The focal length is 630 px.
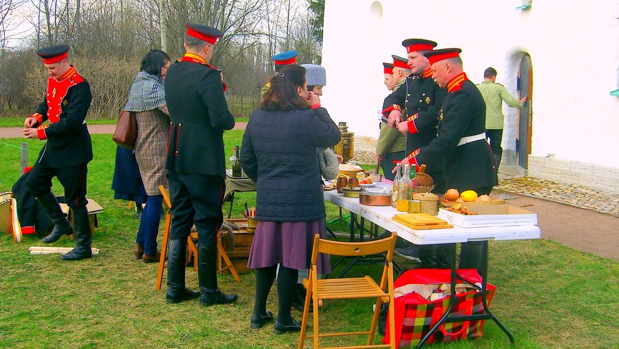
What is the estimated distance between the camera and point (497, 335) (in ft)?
13.7

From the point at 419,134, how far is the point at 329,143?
170 cm

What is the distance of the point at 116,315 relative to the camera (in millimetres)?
4594

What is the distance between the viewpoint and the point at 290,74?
4.05 meters

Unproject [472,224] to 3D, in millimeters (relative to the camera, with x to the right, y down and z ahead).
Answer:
(970, 297, 3757)

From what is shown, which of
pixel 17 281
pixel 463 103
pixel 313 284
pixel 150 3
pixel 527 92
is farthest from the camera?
pixel 150 3

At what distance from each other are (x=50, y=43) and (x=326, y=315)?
32.2 m

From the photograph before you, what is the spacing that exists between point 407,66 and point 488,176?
1.75 meters

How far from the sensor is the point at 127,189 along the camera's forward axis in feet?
22.2

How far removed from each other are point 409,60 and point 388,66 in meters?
1.39

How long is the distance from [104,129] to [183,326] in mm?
17710

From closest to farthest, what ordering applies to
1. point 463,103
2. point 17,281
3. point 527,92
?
point 463,103, point 17,281, point 527,92

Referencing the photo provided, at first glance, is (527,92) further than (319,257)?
Yes

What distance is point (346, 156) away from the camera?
6134 millimetres

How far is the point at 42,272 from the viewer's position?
5568mm

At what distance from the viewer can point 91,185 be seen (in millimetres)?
10264

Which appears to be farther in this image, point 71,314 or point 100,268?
point 100,268

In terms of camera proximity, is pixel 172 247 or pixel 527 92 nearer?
pixel 172 247

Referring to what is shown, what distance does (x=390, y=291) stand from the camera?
12.3 feet

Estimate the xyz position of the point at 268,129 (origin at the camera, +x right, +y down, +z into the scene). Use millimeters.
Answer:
(-266, -292, 4052)

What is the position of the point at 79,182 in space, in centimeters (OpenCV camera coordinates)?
(-217, 7, 588)

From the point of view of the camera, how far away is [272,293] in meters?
5.16

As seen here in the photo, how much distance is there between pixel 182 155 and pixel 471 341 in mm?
2357
